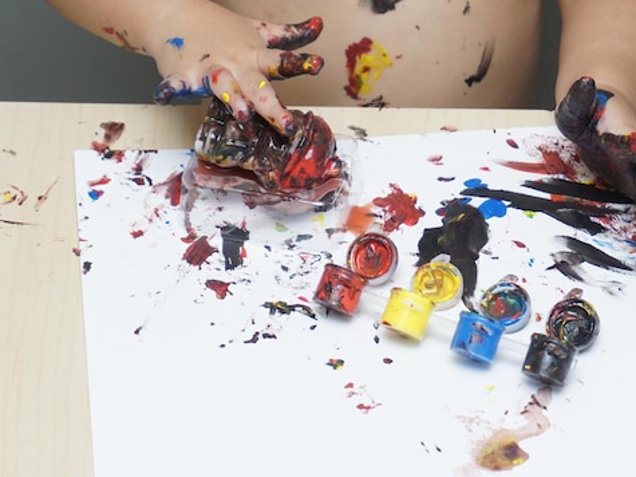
### How wide is the red paint container seen at (339,288), so I know how far to open the claw?
28 mm

### Is the paint container seen at (477,336)'s width bigger than 10 mm?
yep

### What's the yellow paint container seen at (407,312)'s width?
28 mm

